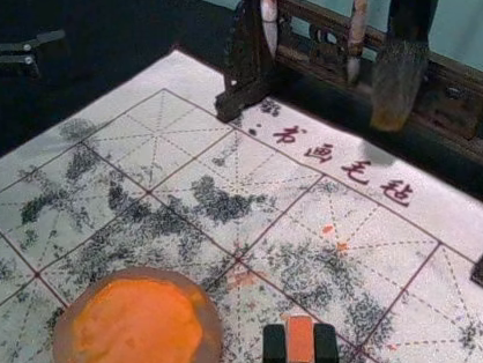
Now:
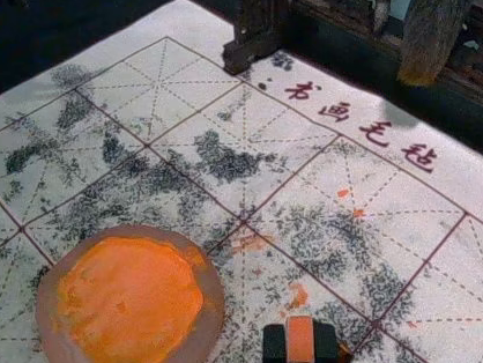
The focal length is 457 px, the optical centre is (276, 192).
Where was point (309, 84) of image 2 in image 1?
[295, 128]
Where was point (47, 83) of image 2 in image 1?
[56, 138]
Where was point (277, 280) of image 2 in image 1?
[269, 312]
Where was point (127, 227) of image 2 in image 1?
[133, 269]
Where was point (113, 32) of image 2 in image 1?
[115, 87]
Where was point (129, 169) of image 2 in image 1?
[133, 214]
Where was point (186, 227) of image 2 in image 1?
[186, 266]
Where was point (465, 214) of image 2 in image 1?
[438, 244]
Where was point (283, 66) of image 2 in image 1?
[271, 112]
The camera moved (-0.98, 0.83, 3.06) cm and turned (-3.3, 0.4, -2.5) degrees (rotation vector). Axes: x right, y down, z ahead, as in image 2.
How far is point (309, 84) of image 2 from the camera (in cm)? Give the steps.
Match in image 1: (295, 128)
Lens distortion: small
Without the rotation = (295, 128) rotated by (3.3, -0.4, 2.5) degrees = (295, 102)
Parallax in y = 102 - 84 = 18 px
Pixels from centre = 102 - 192 = -90 px
Depth = (focal length * move down - pixels from centre * move ahead) / parallax = (457 * 0.83 - (-90) * 3.06) / 18 = (379.31 - (-275.4)) / 18 = 654.71 / 18 = 36.4 cm
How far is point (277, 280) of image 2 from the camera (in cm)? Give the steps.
Match in image 1: (269, 312)
Lens distortion: small
Without the rotation = (269, 312) rotated by (3.3, -0.4, 2.5) degrees = (261, 284)
Parallax in x = 261 - 277 = -16 px
Pixels from centre = 261 - 276 = -15 px
Depth = (focal length * move right - pixels from centre * move ahead) / parallax = (457 * (-0.98) - (-15) * 3.06) / (-16) = (-447.86 - (-45.9)) / (-16) = -401.96 / (-16) = 25.1 cm
